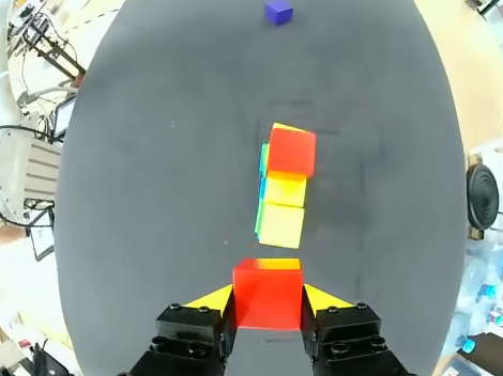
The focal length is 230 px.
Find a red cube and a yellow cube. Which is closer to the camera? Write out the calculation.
Red cube: at (292, 146), depth ≈ 14.2 cm
Yellow cube: at (283, 221), depth ≈ 16.8 cm
Comparison: 14.2 < 16.8
Answer: red cube
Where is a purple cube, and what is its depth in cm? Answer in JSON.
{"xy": [273, 13], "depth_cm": 25.2}
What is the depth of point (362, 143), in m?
0.267
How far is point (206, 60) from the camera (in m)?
0.260
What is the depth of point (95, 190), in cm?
24.4
